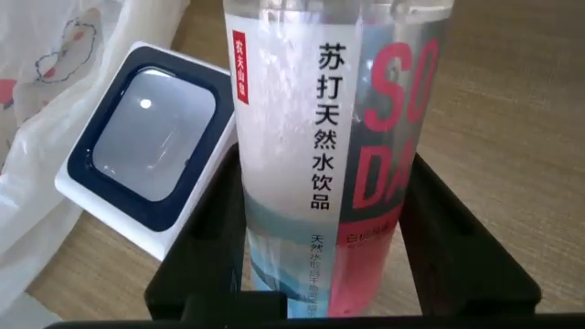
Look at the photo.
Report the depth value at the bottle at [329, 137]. 7.1 cm
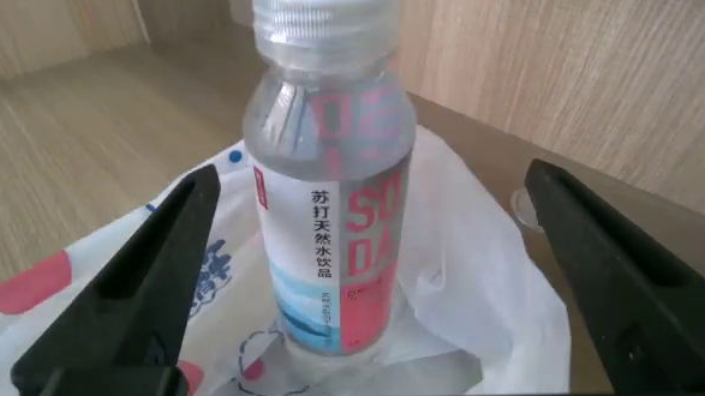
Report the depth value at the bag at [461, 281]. 19.9 cm
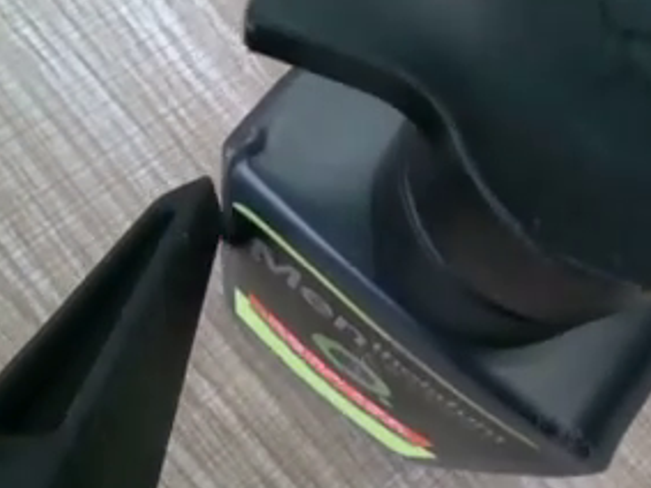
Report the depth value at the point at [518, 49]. 6.1 cm
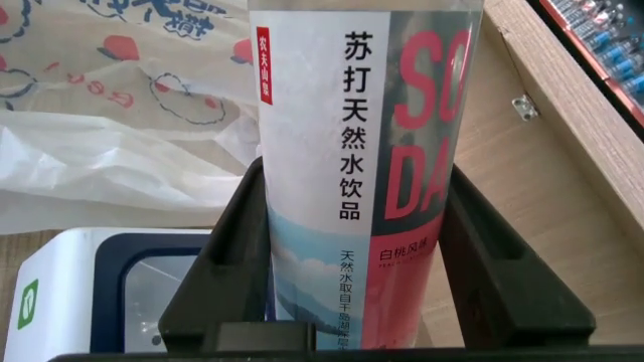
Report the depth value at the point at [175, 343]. 6.3 cm
